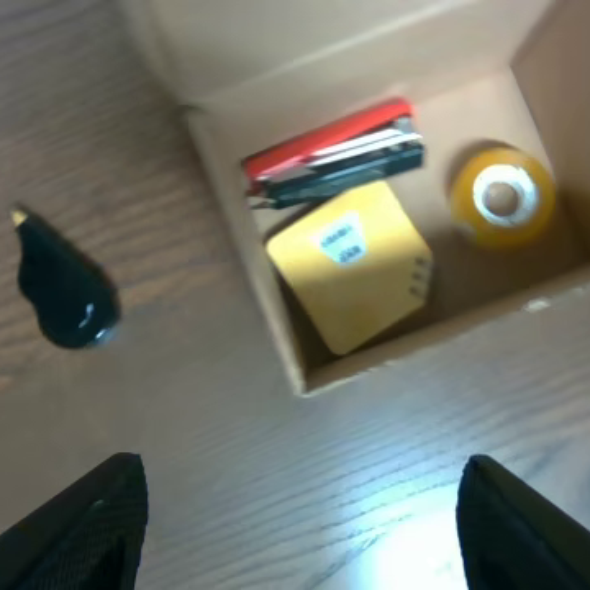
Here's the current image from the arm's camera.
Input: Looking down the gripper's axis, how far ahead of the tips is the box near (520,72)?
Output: Approx. 0.274 meters.
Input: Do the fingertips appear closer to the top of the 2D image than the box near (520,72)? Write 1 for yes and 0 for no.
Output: 0.
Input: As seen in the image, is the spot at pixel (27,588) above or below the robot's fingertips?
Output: Below.
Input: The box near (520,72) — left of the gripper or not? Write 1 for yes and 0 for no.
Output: 0
